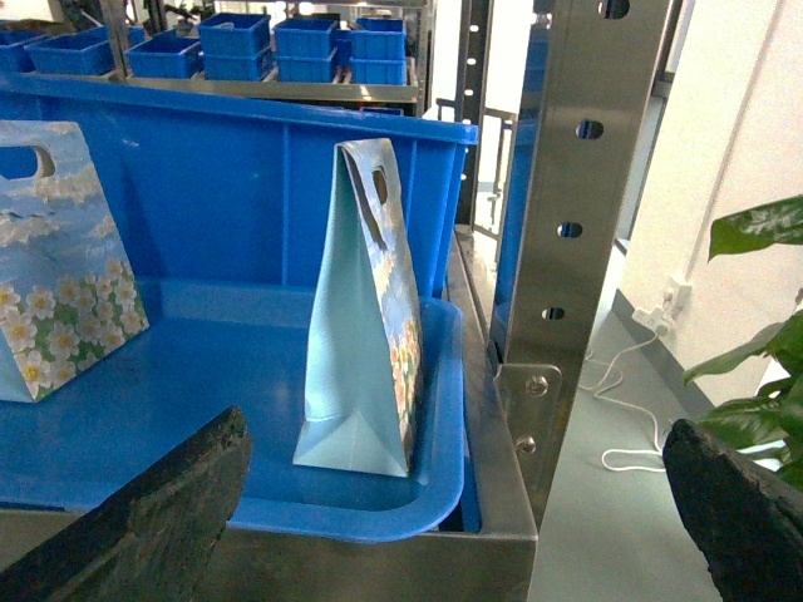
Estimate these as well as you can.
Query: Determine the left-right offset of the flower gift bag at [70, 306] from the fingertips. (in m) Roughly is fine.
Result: left 0.23 m
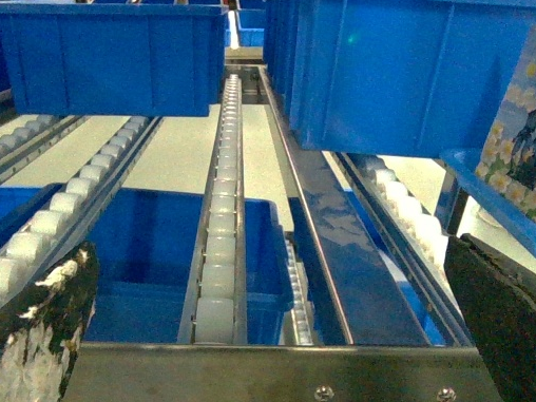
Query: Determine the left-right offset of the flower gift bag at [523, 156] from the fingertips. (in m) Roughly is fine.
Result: right 0.22 m
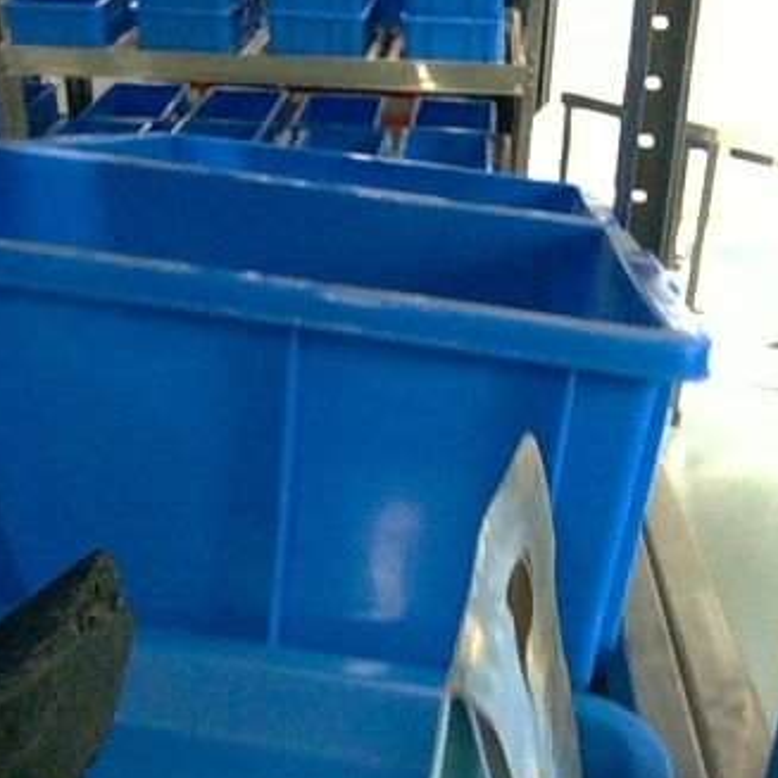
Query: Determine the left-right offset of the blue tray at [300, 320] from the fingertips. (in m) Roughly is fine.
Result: left 0.06 m
